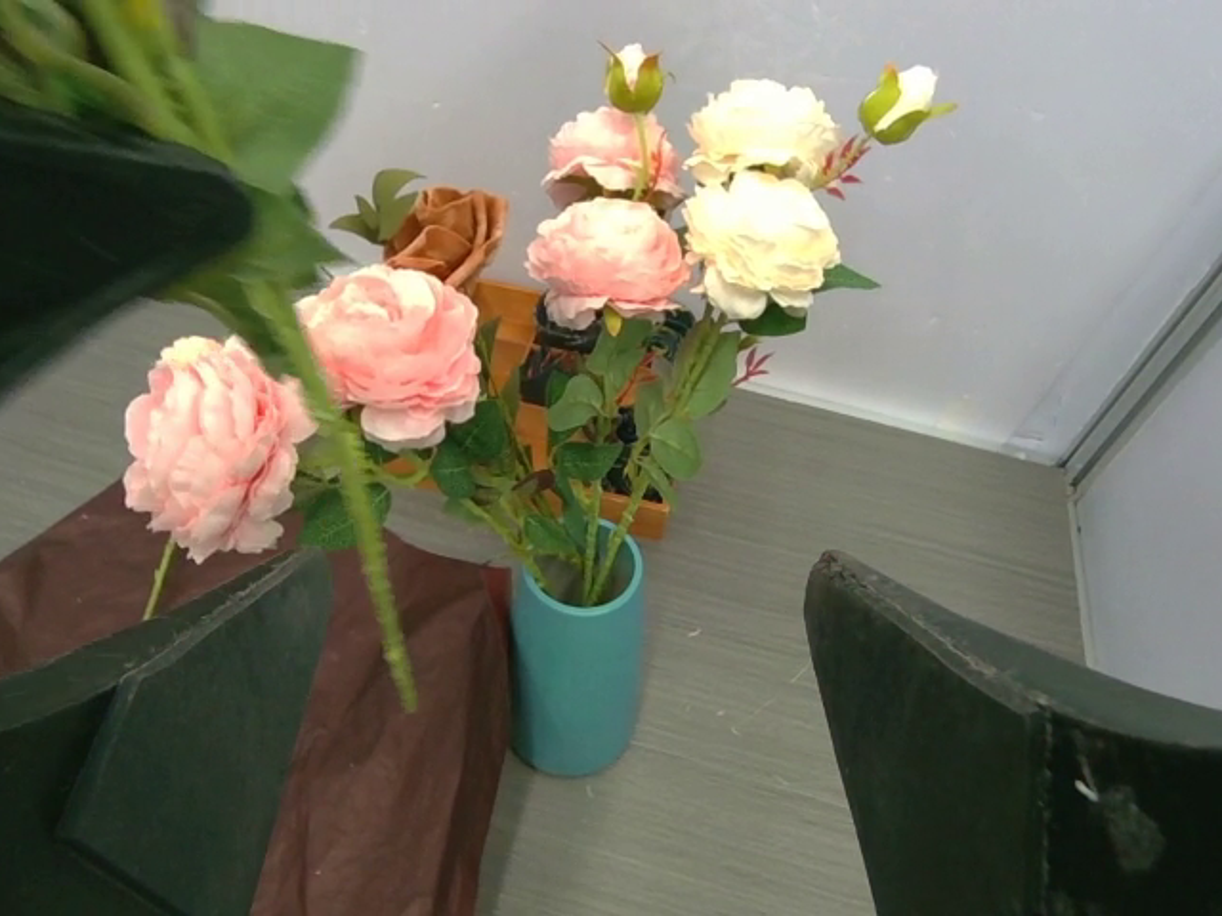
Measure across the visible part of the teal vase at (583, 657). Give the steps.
Real size ≈ 8.2 cm
Edge pixels: (514, 657), (642, 657)
Size in the image = 642 - 514 = 128 px
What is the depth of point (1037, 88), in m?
0.63
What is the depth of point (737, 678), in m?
0.67
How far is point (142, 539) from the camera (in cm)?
72.1
